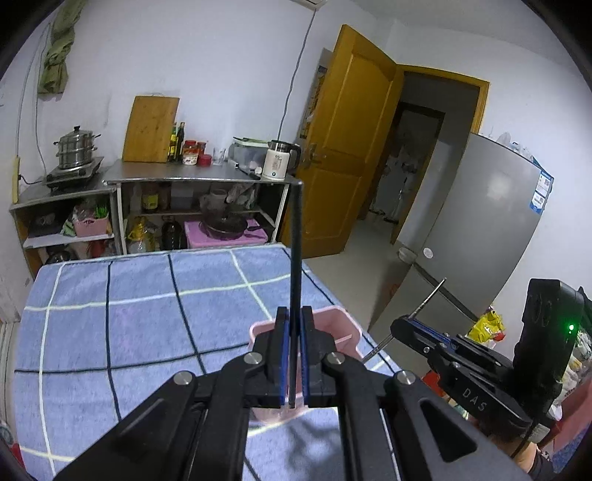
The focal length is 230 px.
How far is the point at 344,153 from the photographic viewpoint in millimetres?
1598

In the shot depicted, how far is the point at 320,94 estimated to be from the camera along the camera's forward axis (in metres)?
1.238

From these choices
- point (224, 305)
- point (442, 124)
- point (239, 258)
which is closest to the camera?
point (224, 305)

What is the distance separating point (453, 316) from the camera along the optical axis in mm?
908

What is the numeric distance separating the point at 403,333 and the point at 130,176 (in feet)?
4.076

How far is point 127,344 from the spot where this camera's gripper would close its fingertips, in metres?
0.354

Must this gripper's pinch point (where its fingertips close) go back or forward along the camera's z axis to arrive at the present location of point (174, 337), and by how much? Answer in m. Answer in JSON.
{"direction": "forward", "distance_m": 0.215}

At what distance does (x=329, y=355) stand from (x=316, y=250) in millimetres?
2005

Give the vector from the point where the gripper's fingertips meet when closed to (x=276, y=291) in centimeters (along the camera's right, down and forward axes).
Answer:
(-3.7, 5.4, 40.1)

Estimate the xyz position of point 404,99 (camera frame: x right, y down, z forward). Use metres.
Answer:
(1.604, -2.229, 2.423)

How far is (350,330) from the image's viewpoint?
31.5 cm

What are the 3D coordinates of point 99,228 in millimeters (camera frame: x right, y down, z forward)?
(-1004, -136, 860)

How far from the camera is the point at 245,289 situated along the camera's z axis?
513 mm

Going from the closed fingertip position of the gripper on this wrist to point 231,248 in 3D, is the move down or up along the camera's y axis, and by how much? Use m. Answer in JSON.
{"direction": "up", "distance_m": 0.050}

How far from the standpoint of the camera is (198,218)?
4.843ft

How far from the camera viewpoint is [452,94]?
5.921ft

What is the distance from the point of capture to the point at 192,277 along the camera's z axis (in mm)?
489

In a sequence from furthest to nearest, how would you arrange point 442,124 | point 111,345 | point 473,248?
point 442,124, point 473,248, point 111,345

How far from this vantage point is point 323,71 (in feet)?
4.648

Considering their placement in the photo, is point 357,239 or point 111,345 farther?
point 357,239

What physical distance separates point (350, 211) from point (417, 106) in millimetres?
2033

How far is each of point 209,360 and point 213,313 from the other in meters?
0.110

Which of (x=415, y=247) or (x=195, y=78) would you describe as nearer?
(x=195, y=78)

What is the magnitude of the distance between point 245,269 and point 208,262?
97mm

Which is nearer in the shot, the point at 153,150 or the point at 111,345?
the point at 111,345

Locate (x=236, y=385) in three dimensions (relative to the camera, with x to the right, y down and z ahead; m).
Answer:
(-0.018, 0.043, 0.064)

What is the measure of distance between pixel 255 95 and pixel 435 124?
259.2cm
